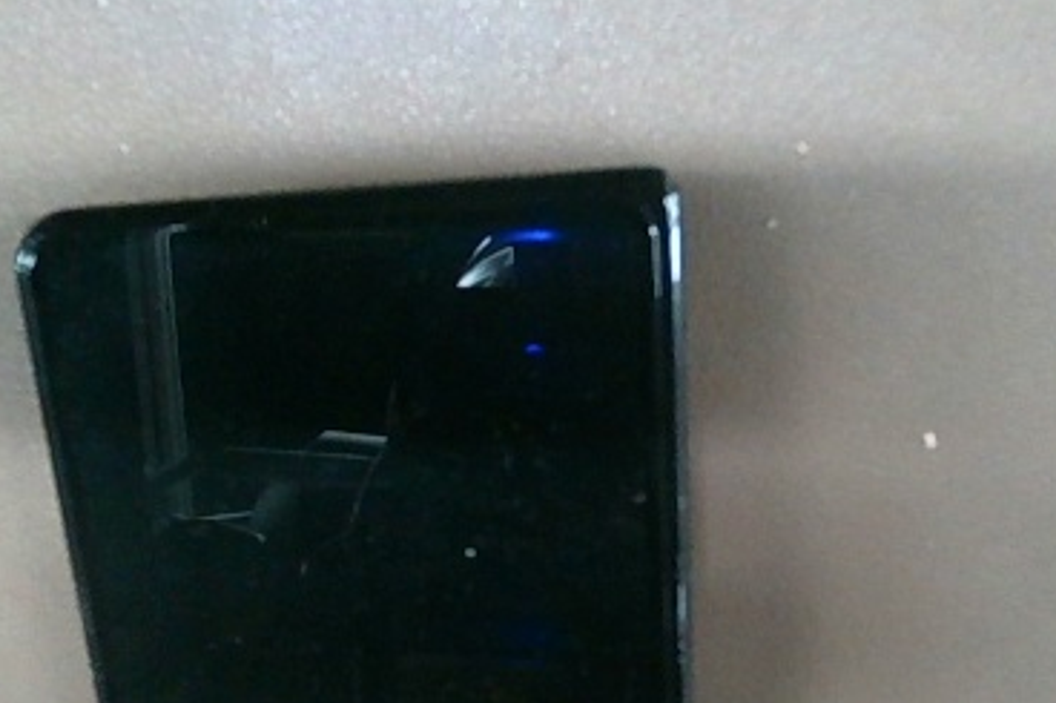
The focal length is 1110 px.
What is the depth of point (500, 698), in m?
0.13
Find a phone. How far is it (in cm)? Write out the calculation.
Location: (368, 457)
Opposite edges: (99, 689), (684, 677)
Size in the image = √((684 - 99)² + (689 - 677)²) = 585 px
True size ≈ 7.0 cm
Distance = focal length × true size / size in the image = 1110 × 7.0 / 585 = 13.3 cm
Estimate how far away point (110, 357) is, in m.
0.12
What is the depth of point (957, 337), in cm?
12.6
